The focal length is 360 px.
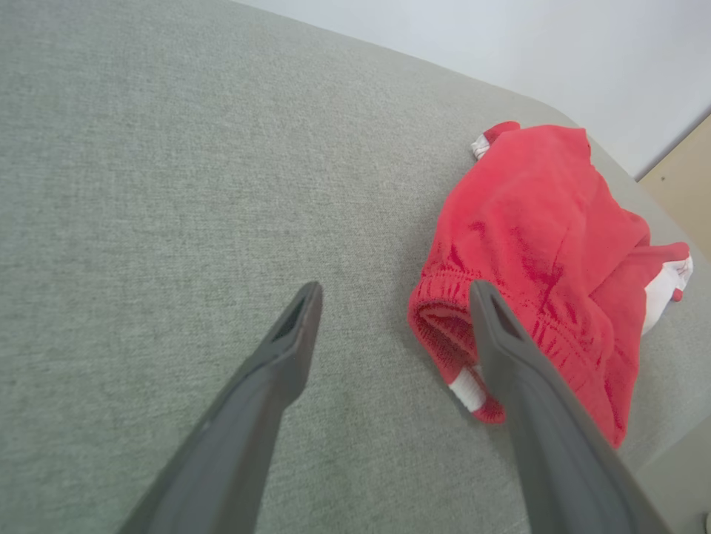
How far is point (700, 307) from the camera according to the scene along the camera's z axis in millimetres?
357

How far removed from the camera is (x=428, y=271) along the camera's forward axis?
0.571 ft

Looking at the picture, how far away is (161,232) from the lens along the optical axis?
0.160 m

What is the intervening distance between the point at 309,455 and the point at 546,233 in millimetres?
143

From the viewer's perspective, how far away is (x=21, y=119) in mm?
165

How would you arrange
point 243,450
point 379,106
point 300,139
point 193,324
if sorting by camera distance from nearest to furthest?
point 243,450 < point 193,324 < point 300,139 < point 379,106

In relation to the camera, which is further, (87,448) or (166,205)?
(166,205)

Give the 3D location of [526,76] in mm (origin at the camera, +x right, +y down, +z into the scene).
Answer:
(359, -400, 730)

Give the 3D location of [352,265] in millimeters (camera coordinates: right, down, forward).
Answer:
(-1, -1, 190)

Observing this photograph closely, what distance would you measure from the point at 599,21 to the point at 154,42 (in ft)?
2.733

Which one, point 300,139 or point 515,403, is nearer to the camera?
point 515,403

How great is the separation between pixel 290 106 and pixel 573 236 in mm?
194

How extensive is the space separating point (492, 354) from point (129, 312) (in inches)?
5.06

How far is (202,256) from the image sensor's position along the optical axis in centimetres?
16.1

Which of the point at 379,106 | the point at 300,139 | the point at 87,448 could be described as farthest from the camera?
the point at 379,106

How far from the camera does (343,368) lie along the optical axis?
0.160 m

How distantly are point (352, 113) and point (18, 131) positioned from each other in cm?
19.1

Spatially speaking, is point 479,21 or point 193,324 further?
point 479,21

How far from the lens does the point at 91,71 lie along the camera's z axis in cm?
19.9

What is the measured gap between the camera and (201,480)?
59 mm

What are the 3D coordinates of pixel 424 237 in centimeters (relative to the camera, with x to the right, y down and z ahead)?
(4.4, -1.8, 22.4)

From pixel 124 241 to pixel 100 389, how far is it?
5.8 cm

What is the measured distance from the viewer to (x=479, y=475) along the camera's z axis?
0.519 feet
